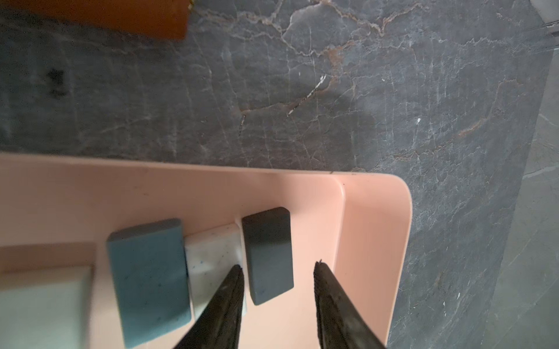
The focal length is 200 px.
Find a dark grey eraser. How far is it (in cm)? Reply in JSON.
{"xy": [267, 255], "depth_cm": 9.6}
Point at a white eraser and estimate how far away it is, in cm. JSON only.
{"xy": [211, 256], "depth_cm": 8.3}
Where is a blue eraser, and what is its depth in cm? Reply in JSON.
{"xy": [150, 280], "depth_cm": 7.3}
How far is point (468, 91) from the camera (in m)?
0.195
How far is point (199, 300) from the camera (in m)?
0.084
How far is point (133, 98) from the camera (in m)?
0.071
